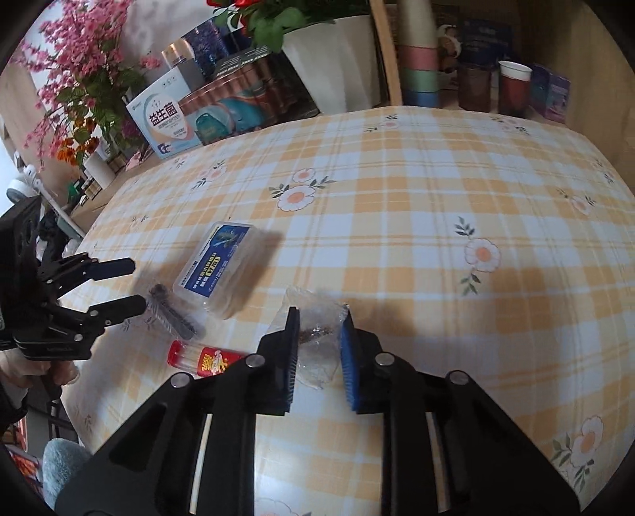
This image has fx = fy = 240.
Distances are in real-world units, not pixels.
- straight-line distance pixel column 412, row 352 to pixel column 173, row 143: 76.1 cm
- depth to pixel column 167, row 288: 21.3 cm
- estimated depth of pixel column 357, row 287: 16.4 cm
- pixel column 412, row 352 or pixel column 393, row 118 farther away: pixel column 393, row 118
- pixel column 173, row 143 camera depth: 57.4 cm
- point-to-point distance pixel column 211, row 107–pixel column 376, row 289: 47.2 cm
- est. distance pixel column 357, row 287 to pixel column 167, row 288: 18.6 cm
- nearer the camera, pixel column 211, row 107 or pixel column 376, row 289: pixel column 376, row 289
